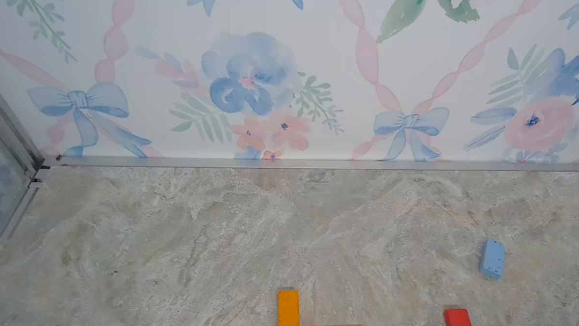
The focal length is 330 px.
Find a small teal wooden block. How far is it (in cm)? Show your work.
Position in the image: (493, 256)
Edge pixels: (489, 278), (497, 242)
Span in pixels = sqrt((497 - 489)^2 + (278 - 242)^2) = 37 px
Real span: about 6.0 cm
Distance = focal length * real span / span in pixels = 330 * 6.0 / 37 = 53.5 cm
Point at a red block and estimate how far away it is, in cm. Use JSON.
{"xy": [457, 317], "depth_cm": 45.7}
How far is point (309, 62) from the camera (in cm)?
52.0
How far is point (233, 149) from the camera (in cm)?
62.6
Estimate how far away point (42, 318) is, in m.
0.411
